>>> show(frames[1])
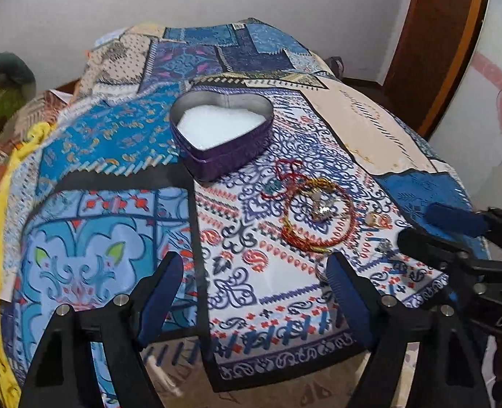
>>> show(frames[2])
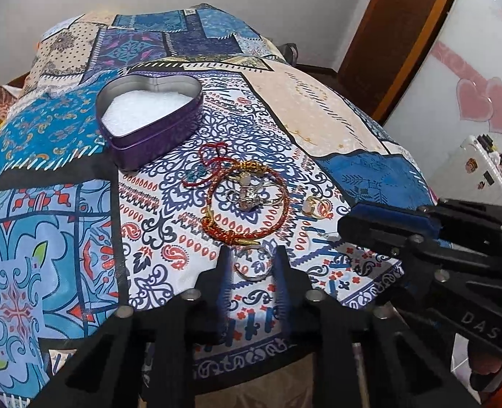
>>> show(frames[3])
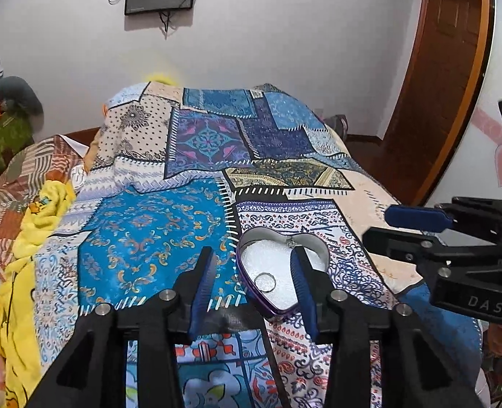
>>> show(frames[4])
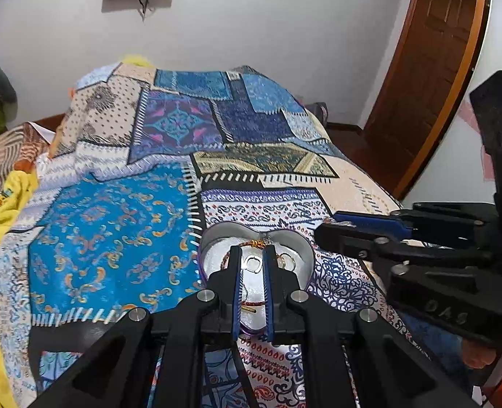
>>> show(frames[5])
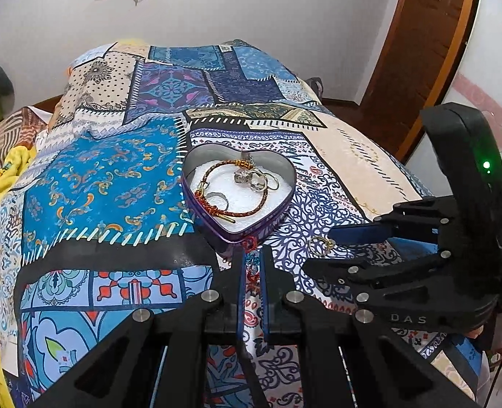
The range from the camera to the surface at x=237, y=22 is 108.0 cm.
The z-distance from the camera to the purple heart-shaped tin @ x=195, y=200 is 16.2 cm.
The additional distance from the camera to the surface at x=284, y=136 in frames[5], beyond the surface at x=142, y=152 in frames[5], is 5.1 cm.
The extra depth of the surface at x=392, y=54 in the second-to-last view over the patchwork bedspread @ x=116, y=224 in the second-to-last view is 120.0 cm.
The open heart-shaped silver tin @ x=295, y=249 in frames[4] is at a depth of 20.0 cm.
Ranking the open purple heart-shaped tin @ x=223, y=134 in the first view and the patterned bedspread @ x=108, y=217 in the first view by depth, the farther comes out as the open purple heart-shaped tin.
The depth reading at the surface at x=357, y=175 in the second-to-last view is 39.8 cm.
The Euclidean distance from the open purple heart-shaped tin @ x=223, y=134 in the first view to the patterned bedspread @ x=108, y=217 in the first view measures 12.0 cm.
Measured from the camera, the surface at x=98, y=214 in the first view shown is 14.1 cm away.
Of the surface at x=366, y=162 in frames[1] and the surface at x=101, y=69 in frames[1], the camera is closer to the surface at x=366, y=162 in frames[1].
